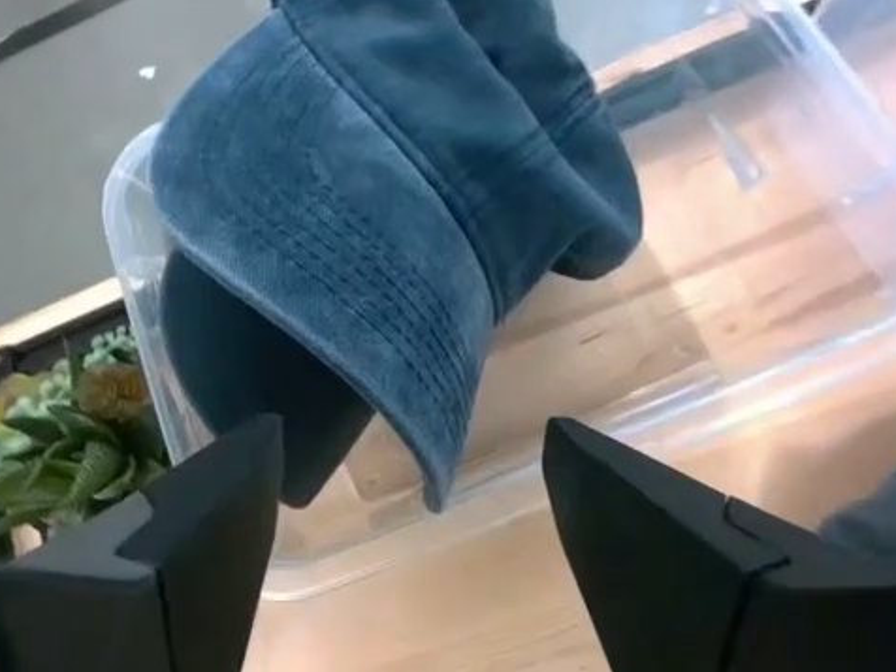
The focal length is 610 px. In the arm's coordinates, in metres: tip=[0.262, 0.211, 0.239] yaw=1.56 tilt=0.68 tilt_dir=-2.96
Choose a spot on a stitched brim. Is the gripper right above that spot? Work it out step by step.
Stitched brim: at (317, 234)
Spot straight below the gripper: (458, 510)
Gap right in the image ≈ -0.030 m
Gap up in the image ≈ 0.063 m
Image right, in the arm's axes = (cos(yaw), sin(yaw)) = (cos(1.56), sin(1.56)) = (0.011, 1.000)
Image up, in the arm's axes = (-sin(yaw), cos(yaw)) = (-1.000, 0.011)
Move = gap right × image right + gap up × image up = -0.030 × (0.011, 1.000) + 0.063 × (-1.000, 0.011) = (-0.063, -0.029) m
Goal = tip + move = (0.262, 0.211) + (-0.063, -0.029) = (0.199, 0.182) m
Length of the move = √((-0.063)² + (-0.029)²) = 0.069 m
Lined up (within 0.02 m)? 0.069 ≥ 0.02, so no
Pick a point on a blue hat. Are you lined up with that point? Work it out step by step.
Blue hat: at (392, 170)
Spot straight below the gripper: (458, 510)
Gap right in the image ≈ -0.010 m
Gap up in the image ≈ 0.082 m
Image right, in the arm's axes = (cos(yaw), sin(yaw)) = (cos(1.56), sin(1.56)) = (0.011, 1.000)
Image up, in the arm's axes = (-sin(yaw), cos(yaw)) = (-1.000, 0.011)
Move = gap right × image right + gap up × image up = -0.010 × (0.011, 1.000) + 0.082 × (-1.000, 0.011) = (-0.082, -0.009) m
Goal = tip + move = (0.262, 0.211) + (-0.082, -0.009) = (0.180, 0.202) m
Length of the move = √((-0.082)² + (-0.009)²) = 0.082 m
Lined up (within 0.02 m)? 0.082 ≥ 0.02, so no
